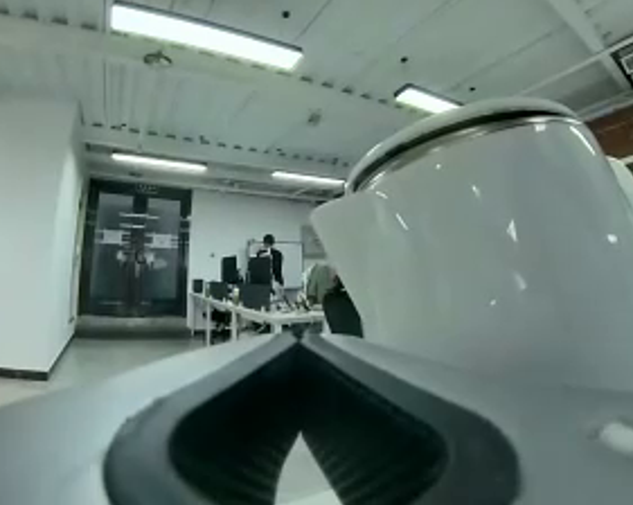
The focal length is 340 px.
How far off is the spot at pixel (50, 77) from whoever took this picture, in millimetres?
2361 mm
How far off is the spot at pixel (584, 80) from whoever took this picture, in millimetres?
2651 mm
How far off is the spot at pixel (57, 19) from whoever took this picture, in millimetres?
1659 mm
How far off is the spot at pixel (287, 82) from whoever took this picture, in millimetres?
2743 mm
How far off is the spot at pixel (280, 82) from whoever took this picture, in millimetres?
2717 mm
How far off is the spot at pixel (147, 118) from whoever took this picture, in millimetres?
3377 mm
